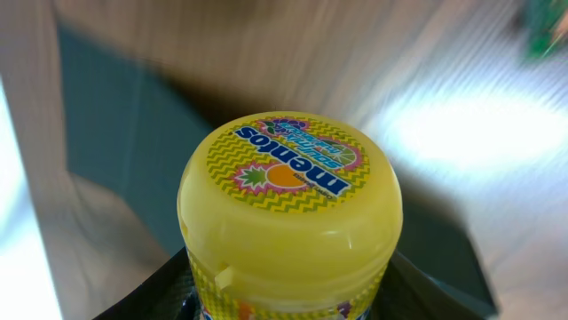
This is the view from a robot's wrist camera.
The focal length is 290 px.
Checking: how far is pixel (66, 82) from my camera right now (inches)?
10.9 inches.
Pixel (291, 14) is how far from the camera (inches)?
7.8 inches.
Check: pixel (114, 277) nearer than 10 inches to camera? True or false?
False.
